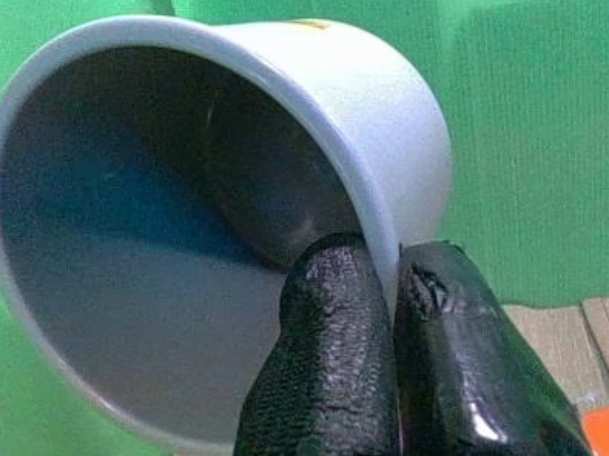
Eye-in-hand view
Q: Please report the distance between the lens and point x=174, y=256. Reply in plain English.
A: The distance from the camera to point x=174, y=256 is 15.4cm.
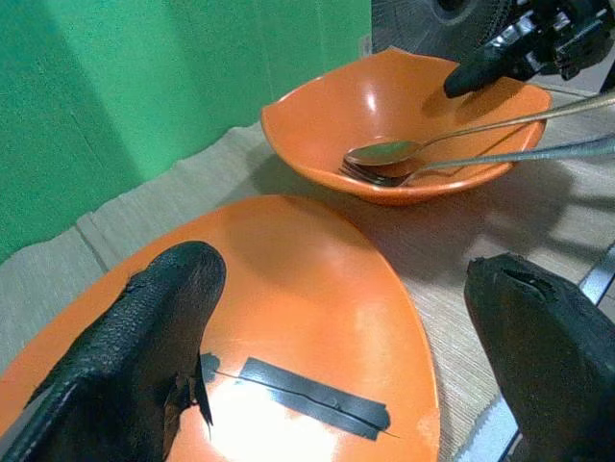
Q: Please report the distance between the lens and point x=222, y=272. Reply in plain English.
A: The distance from the camera to point x=222, y=272 is 10.1cm.
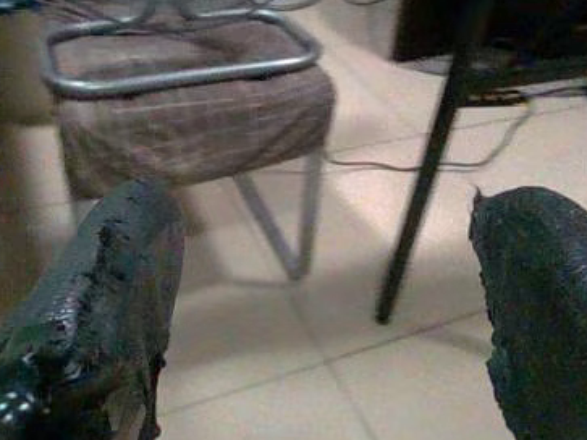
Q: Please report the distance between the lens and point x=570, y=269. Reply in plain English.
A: The distance from the camera to point x=570, y=269 is 7.4cm.
